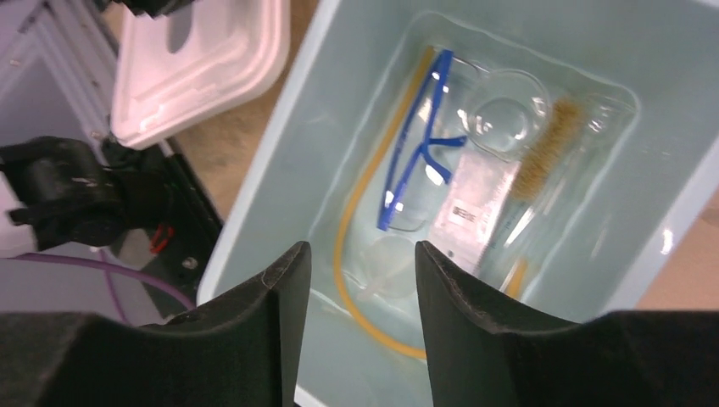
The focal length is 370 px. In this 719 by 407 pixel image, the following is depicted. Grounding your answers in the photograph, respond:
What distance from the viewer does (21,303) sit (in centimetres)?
50.4

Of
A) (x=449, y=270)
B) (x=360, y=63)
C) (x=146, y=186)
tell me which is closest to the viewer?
(x=449, y=270)

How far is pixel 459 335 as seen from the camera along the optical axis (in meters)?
0.078

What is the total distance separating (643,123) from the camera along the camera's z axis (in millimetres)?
237

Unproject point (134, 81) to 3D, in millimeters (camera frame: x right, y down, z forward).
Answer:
(-214, -118, 335)

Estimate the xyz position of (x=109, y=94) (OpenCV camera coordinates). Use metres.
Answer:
(-0.308, -0.138, 0.436)

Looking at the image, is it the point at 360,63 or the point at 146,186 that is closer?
the point at 360,63

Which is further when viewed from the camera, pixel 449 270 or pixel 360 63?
pixel 360 63

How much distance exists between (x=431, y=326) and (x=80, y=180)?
0.324m

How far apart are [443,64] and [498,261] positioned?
0.163 meters

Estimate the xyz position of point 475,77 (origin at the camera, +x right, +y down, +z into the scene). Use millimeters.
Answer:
(92, -112, 311)

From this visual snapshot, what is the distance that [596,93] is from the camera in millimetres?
265

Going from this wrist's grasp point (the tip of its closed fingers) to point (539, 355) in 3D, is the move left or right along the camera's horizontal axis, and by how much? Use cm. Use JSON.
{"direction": "right", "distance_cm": 2.4}

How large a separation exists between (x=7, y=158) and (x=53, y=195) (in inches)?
1.60

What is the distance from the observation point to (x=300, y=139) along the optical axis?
239 mm

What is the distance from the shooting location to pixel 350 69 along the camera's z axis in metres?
0.253

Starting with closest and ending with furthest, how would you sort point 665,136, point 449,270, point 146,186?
1. point 449,270
2. point 665,136
3. point 146,186

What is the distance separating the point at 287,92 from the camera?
0.214 metres

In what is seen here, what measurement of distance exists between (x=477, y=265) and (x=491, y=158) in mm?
88

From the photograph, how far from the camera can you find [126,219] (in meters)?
0.346

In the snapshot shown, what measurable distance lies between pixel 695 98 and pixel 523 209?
0.128m

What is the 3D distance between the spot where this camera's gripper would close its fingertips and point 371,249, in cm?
20.2

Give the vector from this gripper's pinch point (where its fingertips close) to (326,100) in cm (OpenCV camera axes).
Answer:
(-2.5, -8.8, 9.5)

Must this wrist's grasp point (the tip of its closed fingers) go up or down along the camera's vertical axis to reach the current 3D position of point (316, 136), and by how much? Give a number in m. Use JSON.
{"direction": "up", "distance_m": 0.066}

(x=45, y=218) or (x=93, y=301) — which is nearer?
(x=45, y=218)

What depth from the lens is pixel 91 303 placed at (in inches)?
18.32

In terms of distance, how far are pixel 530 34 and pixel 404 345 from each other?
0.916 ft
